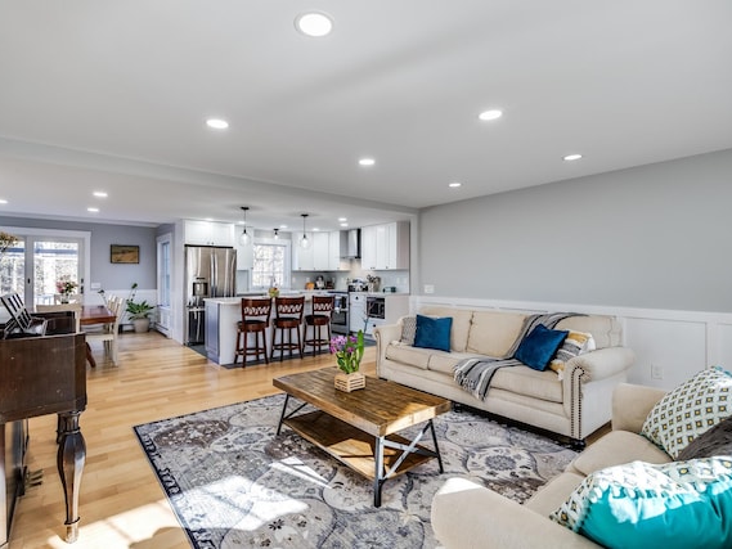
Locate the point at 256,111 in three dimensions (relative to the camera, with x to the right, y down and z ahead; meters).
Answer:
(-0.74, -1.10, 2.54)

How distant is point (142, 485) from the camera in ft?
7.54

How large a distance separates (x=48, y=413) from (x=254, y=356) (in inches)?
164

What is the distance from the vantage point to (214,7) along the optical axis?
1.53m

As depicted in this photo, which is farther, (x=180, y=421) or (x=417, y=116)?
(x=180, y=421)

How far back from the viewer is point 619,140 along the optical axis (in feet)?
10.5

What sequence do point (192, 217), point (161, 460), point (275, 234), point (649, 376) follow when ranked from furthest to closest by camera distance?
point (275, 234) → point (192, 217) → point (649, 376) → point (161, 460)

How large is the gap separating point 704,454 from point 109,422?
394 centimetres

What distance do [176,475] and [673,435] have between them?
2.73 metres

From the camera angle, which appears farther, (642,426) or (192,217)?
(192,217)

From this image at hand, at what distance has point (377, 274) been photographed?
8543 mm

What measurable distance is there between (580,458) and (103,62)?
10.0ft

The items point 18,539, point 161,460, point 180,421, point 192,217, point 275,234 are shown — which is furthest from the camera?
point 275,234

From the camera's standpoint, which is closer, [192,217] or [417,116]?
[417,116]

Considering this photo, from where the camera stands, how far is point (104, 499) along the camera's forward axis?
2.15 metres

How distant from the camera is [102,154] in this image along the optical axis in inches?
134

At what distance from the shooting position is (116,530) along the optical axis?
1.90 meters

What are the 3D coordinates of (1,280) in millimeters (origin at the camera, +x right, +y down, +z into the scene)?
(-6624, 116, 6693)

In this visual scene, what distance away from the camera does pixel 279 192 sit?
180 inches

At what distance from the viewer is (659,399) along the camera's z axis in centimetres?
205

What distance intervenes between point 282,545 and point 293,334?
4341 mm

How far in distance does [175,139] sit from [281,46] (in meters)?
1.67

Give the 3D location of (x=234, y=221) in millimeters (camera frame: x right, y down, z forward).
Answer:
(-2583, -1035, 7358)
